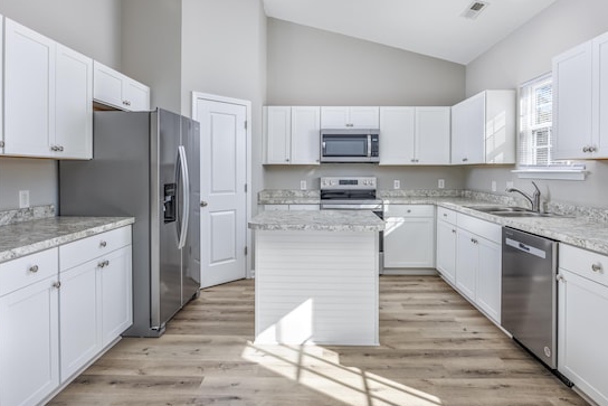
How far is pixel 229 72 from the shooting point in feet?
14.3

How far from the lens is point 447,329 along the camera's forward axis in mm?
3071

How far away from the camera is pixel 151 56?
12.9 ft

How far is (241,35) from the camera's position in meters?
4.44

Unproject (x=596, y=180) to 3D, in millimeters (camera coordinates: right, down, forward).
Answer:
(2102, -162, 2722)

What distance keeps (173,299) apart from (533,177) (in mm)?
3357

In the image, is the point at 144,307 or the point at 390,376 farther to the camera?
the point at 144,307

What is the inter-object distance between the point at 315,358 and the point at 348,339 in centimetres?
31

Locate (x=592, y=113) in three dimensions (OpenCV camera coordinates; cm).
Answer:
(177, -55, 231)

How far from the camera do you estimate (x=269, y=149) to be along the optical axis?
496cm

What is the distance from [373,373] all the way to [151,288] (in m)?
1.71

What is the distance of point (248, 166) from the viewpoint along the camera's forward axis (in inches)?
179

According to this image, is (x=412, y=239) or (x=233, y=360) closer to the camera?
(x=233, y=360)

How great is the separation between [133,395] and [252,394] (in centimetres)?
66

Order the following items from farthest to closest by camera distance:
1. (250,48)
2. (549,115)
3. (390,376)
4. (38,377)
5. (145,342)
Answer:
(250,48) > (549,115) > (145,342) > (390,376) > (38,377)

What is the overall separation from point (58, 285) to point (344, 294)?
5.79 feet

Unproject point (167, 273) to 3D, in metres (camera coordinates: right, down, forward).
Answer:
(-1.08, 0.55, 3.05)

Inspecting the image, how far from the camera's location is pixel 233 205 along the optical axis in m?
4.39

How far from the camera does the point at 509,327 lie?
279 centimetres

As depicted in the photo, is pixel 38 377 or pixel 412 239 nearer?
pixel 38 377

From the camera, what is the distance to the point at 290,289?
9.12ft

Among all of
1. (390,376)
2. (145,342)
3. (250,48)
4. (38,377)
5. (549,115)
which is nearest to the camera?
(38,377)

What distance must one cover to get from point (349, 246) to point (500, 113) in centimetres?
235
